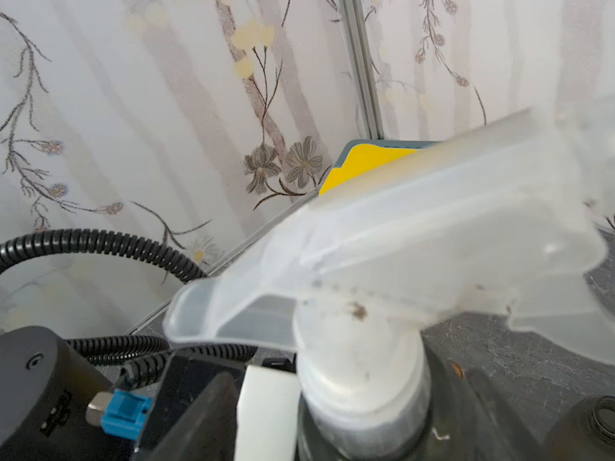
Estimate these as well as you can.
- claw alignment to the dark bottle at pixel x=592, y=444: right 198 mm; down 228 mm
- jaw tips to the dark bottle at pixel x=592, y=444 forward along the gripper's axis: 128 mm
